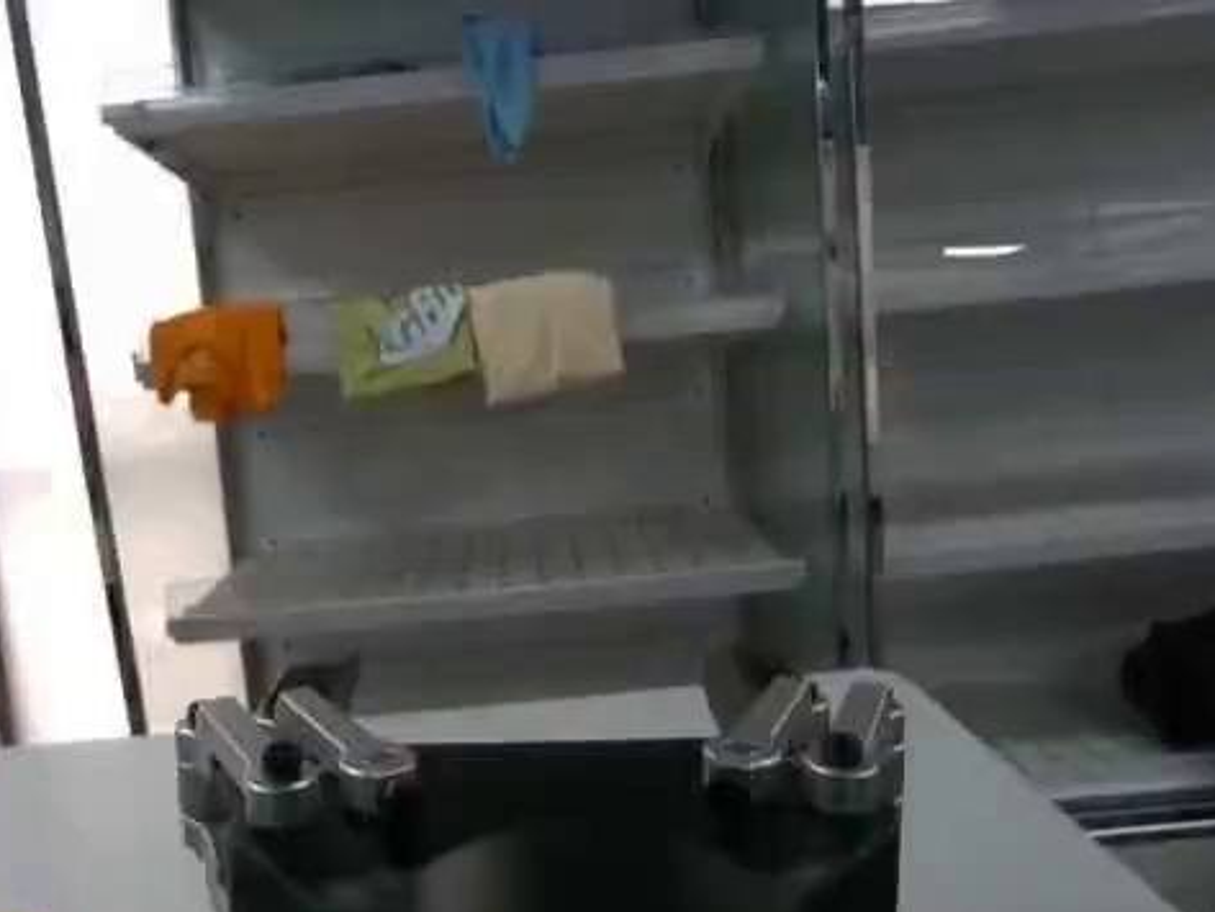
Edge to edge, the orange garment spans 18.2 cm.
